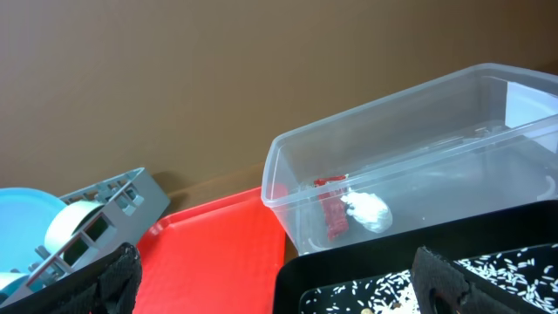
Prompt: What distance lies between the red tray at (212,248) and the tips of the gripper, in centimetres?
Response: approx 37.0 cm

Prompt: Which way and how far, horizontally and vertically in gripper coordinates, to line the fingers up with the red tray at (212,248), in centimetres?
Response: 10.0 cm left, 23.9 cm down

